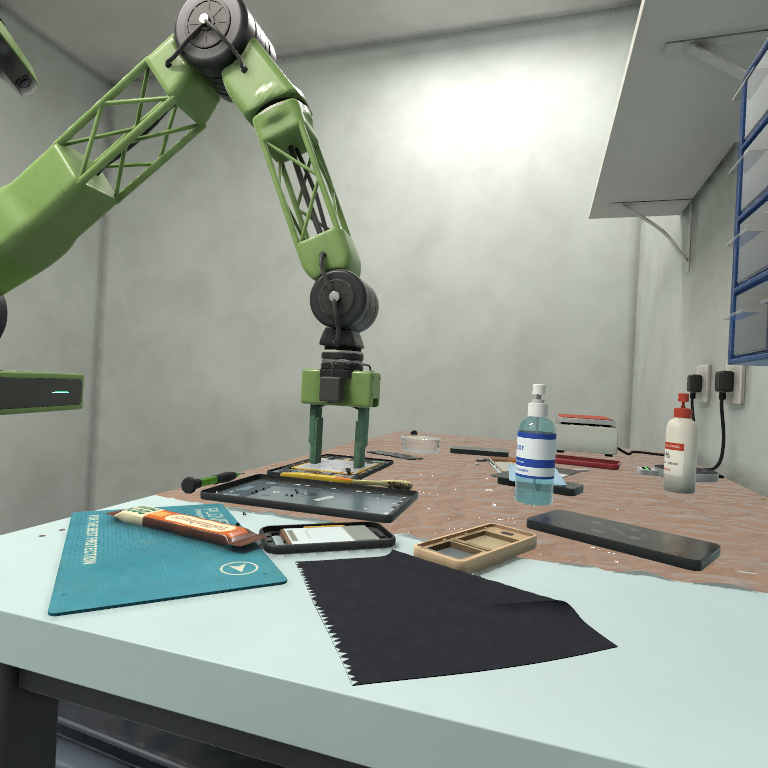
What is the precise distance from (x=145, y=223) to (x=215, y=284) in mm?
576

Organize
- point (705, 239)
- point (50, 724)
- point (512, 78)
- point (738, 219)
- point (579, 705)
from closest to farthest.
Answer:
point (579, 705)
point (50, 724)
point (738, 219)
point (705, 239)
point (512, 78)

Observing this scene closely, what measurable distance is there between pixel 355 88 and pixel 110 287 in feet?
5.563

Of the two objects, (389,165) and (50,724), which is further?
(389,165)

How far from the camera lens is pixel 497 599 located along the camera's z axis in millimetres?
315

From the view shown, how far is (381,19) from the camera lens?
2.281m

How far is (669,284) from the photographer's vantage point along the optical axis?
1.545m

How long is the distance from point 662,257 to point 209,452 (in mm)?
2204

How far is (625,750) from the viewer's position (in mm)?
192

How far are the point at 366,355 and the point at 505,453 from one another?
58.07 inches

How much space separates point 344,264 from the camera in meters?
0.744

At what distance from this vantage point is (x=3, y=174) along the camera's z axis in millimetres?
2366

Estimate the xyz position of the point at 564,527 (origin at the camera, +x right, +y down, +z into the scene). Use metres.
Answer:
(0.166, 0.132, 0.475)

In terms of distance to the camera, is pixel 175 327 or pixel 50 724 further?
pixel 175 327

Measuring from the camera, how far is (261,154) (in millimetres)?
2620

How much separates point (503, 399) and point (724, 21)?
5.388 ft

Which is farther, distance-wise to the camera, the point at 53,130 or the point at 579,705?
the point at 53,130

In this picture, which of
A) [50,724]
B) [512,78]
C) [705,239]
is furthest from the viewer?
[512,78]

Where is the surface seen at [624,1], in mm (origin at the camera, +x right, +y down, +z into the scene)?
(979, -1557, 2104)

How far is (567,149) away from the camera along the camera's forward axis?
2185mm

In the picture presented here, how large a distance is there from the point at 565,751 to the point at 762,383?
2.862 feet

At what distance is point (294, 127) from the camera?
766 millimetres

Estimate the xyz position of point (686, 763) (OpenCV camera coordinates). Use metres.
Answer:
(0.109, 0.137, 0.186)
